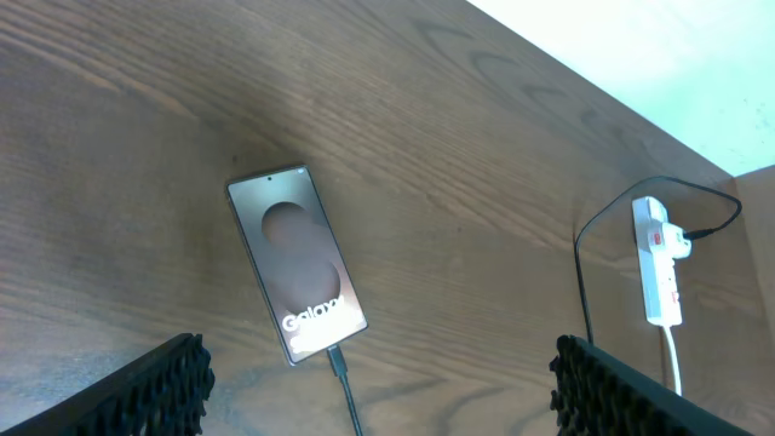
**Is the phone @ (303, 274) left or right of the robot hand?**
left

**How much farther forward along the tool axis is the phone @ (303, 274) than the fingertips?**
0.214 m

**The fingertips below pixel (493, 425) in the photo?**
no

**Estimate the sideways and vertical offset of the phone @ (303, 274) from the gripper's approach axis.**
left by 0.076 m; down by 0.121 m

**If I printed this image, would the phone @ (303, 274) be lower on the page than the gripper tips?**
no

